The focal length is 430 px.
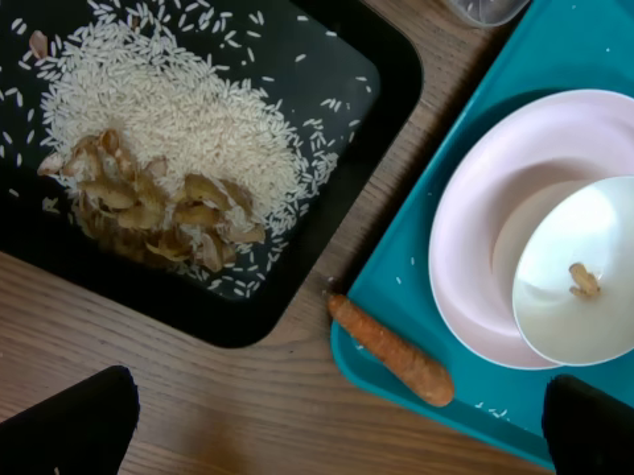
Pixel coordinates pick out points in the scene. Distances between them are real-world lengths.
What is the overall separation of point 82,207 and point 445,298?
0.22 meters

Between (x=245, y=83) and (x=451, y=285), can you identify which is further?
(x=451, y=285)

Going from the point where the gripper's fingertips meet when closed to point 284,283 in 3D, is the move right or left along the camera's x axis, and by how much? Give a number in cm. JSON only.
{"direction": "left", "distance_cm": 2.3}

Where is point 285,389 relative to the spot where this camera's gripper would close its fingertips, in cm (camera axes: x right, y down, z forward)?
(-2.6, 7.2, 20.3)

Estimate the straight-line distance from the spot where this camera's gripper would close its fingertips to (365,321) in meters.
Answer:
0.16

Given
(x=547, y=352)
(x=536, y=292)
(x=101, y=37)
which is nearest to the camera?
(x=101, y=37)

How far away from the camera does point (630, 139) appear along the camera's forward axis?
0.26 meters

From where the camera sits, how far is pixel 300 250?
0.25 m

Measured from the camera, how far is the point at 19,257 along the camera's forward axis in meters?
0.21

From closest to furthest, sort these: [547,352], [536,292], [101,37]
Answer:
[101,37] → [547,352] → [536,292]

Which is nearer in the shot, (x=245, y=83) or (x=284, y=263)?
(x=245, y=83)

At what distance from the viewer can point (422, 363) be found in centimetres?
27.1

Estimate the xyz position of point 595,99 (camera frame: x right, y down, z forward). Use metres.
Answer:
(0.165, -0.082, 0.244)

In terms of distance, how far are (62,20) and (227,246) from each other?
14.0cm

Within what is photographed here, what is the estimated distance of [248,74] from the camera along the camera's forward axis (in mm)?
235

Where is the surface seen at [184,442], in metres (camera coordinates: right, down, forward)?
(-0.091, 0.142, 0.300)

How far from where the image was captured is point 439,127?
0.26 metres

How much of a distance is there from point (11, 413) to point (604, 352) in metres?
0.38

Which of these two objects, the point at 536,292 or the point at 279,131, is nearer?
the point at 279,131

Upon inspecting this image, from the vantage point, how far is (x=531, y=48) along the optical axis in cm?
24.9

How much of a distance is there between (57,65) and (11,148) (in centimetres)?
5.0

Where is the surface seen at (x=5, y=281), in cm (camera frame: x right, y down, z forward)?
(-17.8, 2.5, 25.4)

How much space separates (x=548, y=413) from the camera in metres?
0.09

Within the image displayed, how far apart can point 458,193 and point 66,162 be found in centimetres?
21.8

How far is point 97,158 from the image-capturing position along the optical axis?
229 millimetres

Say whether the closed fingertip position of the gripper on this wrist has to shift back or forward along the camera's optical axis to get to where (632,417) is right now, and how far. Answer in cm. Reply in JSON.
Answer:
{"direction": "back", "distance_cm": 2.8}

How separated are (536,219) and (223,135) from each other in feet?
0.60
